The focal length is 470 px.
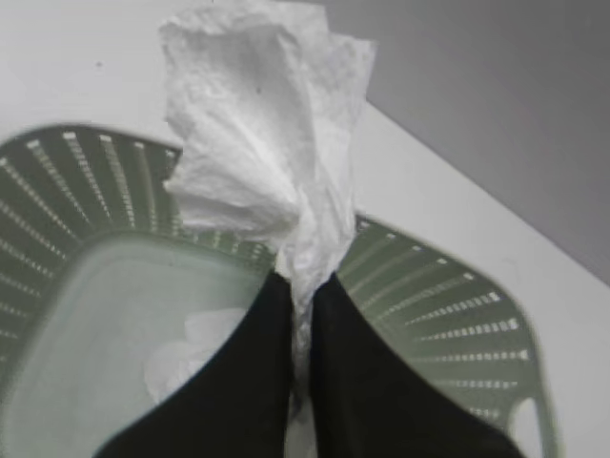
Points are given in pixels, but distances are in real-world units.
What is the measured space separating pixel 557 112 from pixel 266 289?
175 mm

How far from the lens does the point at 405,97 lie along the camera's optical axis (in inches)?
10.66

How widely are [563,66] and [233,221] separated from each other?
0.521 feet

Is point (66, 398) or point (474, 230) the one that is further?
point (474, 230)

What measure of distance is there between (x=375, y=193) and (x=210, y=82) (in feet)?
0.574

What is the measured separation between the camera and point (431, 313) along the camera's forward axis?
21.4 centimetres

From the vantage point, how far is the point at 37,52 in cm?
25.9

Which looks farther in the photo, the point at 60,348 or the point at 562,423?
the point at 562,423

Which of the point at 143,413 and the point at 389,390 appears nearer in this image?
the point at 389,390

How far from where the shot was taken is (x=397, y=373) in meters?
0.075

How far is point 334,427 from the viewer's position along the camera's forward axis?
63mm

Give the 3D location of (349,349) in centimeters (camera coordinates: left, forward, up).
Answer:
(-0.7, 8.2, -2.4)

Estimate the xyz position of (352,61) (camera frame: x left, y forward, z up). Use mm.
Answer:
(-11, 110, 35)

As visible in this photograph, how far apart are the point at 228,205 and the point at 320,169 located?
0.025 metres

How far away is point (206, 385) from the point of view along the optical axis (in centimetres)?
7.1

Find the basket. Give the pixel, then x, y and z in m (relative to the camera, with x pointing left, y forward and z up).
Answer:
(449, 315), at (-0.063, 0.206, -0.045)

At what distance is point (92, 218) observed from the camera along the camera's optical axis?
213mm

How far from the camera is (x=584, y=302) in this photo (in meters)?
0.276
